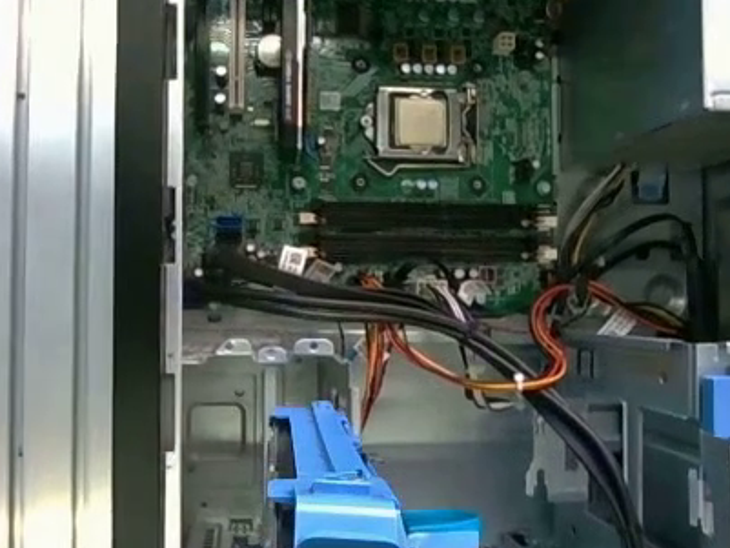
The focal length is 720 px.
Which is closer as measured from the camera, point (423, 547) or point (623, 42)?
point (423, 547)

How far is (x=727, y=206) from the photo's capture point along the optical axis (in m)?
0.478

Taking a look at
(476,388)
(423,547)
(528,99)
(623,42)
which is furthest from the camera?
(528,99)

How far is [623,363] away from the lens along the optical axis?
1.275 ft

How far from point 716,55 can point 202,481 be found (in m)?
0.358

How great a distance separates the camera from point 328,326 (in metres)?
0.402

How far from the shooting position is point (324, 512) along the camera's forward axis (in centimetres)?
11.4

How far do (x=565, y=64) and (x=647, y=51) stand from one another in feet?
0.325

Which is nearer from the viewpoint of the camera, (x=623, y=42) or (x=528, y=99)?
(x=623, y=42)

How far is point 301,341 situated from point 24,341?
0.226 m

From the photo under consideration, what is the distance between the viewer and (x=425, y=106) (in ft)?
1.500

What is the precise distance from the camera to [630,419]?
0.381 meters

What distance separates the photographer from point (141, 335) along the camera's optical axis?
0.276 metres

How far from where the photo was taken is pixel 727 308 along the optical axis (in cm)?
47.3

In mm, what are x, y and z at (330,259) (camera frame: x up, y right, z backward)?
(9, -22, -441)

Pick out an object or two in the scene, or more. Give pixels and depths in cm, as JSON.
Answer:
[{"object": "metal drive cage", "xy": [672, 477], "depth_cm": 34.3}]

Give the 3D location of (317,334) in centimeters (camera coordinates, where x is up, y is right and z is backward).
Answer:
(-3.4, -2.7, -40.4)

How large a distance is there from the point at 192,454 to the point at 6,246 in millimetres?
175
